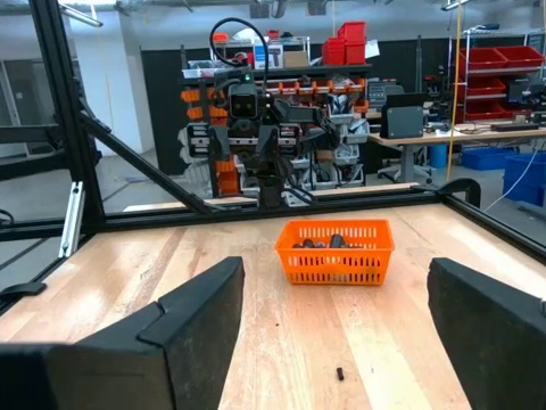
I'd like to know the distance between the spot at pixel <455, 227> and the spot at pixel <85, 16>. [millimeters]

Best guess: 4976mm.

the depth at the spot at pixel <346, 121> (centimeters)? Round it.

Maybe 225cm.

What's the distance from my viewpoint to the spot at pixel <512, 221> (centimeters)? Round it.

Somewhere near 277cm.

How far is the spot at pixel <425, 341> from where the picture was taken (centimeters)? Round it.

It's roughly 36cm from the lens.

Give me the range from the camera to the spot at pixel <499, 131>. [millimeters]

Close to 2282mm.

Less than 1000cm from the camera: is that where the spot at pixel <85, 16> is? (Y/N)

Y.

